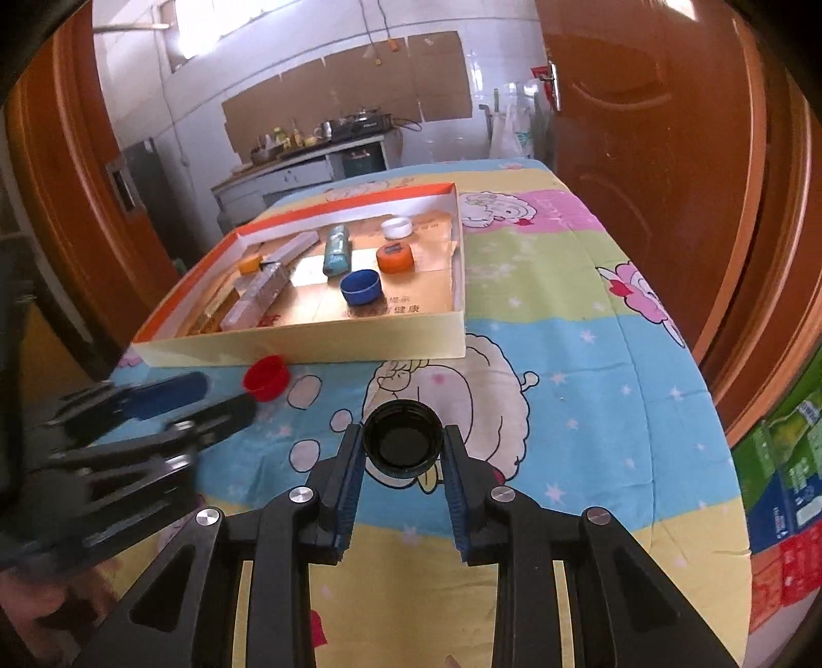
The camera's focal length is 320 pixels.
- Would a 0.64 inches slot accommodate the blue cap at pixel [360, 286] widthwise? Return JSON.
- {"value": false}
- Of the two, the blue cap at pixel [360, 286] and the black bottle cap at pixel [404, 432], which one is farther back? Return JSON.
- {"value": "blue cap"}
